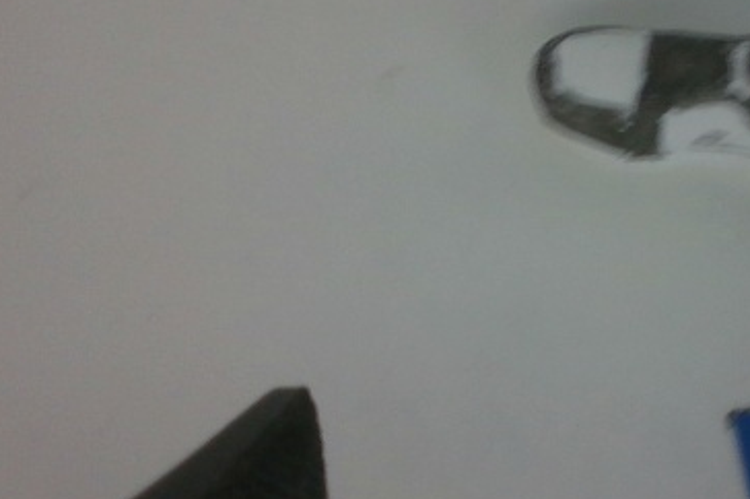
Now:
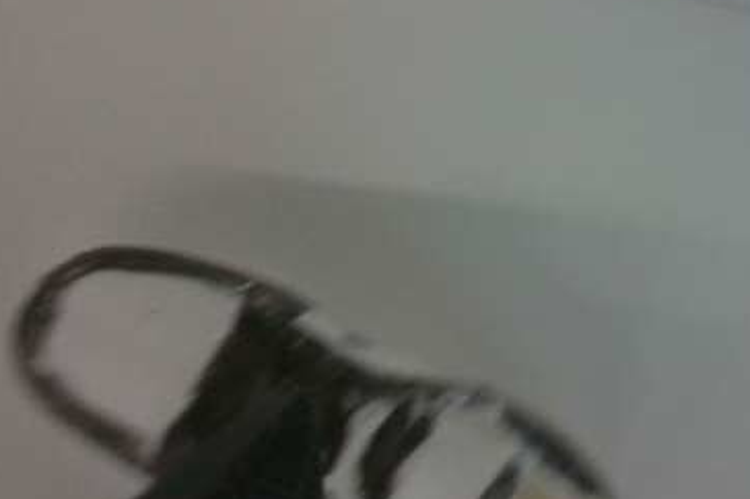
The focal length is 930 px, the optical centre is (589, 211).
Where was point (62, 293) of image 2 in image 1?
[552, 54]
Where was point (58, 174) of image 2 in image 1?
[506, 22]
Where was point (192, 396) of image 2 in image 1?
[641, 79]
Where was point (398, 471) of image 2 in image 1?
out of view
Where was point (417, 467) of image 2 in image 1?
out of view
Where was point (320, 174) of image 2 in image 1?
out of view
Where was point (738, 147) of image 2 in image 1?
out of view
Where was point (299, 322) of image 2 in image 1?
[681, 28]
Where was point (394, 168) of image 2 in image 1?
out of view
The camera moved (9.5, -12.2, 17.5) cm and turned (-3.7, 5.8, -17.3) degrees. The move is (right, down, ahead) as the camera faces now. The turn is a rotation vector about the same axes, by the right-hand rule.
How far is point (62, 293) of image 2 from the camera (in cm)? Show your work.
Same point in image 1: (552, 54)
Lens distortion: small
Without the rotation = (552, 54) rotated by (3.7, -5.8, 17.3) degrees = (516, -27)
Disparity in x = 516 - 62 = 454 px
Pixels from centre = 516 - 589 = -73 px
Depth = (focal length * move right - pixels from centre * move ahead) / disparity = (930 * 9.5 - (-73) * 17.5) / 454 = (8835 - (-1277.5)) / 454 = 10112.5 / 454 = 22.3 cm
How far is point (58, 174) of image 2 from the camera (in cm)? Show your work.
Same point in image 1: (506, 22)
Lens distortion: small
Without the rotation = (506, 22) rotated by (3.7, -5.8, 17.3) degrees = (480, -74)
Disparity in x = 480 - 58 = 422 px
Pixels from centre = 480 - 589 = -109 px
Depth = (focal length * move right - pixels from centre * move ahead) / disparity = (930 * 9.5 - (-109) * 17.5) / 422 = (8835 - (-1907.5)) / 422 = 10742.5 / 422 = 25.5 cm
